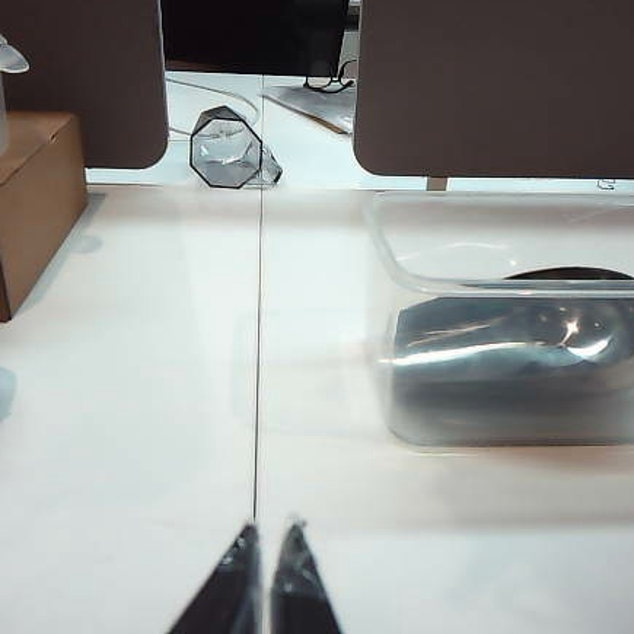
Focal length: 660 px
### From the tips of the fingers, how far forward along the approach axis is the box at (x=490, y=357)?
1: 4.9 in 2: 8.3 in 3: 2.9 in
2

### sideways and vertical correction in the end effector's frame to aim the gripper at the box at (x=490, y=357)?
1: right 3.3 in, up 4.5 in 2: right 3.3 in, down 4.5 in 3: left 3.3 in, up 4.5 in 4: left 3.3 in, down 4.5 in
2

